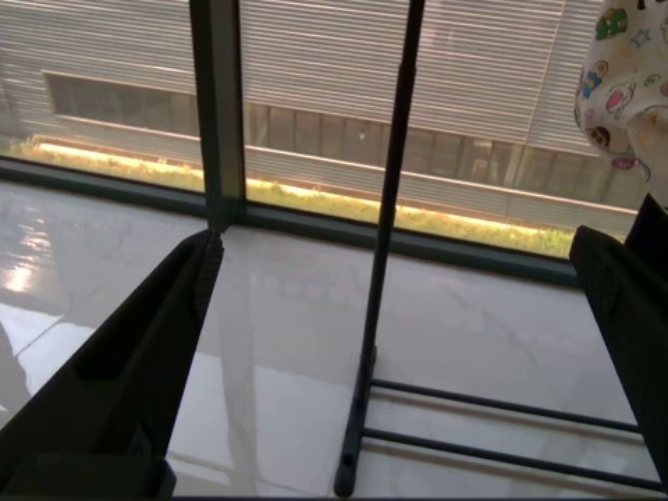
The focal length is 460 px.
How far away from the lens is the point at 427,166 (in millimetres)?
1357

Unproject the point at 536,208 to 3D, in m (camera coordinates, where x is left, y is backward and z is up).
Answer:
(-0.603, -1.320, 0.126)

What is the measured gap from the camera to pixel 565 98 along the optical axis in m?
1.177

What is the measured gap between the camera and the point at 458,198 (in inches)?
53.34

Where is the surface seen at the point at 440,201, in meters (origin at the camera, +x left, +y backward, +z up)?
(-0.325, -1.365, 0.150)

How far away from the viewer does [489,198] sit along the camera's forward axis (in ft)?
4.397

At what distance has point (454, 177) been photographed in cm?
135.2

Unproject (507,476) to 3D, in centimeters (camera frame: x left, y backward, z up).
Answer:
(-28.3, -72.4, -36.9)

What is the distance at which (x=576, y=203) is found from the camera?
1.301 metres

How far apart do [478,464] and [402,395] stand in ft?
0.572

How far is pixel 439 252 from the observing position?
131.2 cm

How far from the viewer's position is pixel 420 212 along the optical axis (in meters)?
1.385

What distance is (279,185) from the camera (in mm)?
1458
